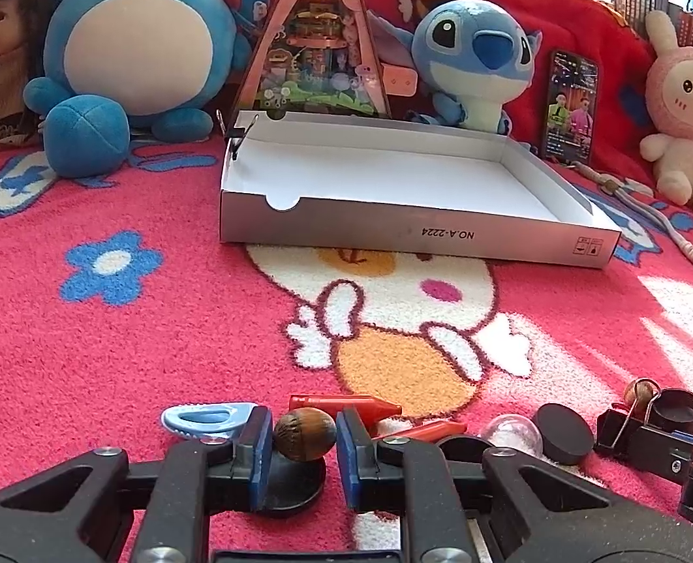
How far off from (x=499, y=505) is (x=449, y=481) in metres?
0.012

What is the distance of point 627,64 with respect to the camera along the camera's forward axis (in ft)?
1.948

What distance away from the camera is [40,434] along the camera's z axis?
0.534ft

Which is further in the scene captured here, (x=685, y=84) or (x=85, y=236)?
(x=685, y=84)

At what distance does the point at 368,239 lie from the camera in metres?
0.317

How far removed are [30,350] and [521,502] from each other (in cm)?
22.3

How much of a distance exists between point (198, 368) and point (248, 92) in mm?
371

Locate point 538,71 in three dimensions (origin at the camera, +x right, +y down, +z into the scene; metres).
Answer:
(0.270, -0.290, 0.594)

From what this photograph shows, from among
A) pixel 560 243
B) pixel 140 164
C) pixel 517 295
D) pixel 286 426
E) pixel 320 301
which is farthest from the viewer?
pixel 140 164

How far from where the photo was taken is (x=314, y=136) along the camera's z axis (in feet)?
1.621

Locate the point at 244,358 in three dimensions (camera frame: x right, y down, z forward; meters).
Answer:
(-0.048, 0.036, 0.224)

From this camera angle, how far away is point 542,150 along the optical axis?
24.24 inches

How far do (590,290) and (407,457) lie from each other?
29.3cm

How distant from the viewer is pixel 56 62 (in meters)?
0.382

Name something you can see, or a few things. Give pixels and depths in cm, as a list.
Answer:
- box (414, 231): 31.8 cm

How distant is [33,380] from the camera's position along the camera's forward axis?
0.185 m

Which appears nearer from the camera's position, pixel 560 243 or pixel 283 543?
pixel 283 543

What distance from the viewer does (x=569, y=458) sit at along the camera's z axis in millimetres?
191
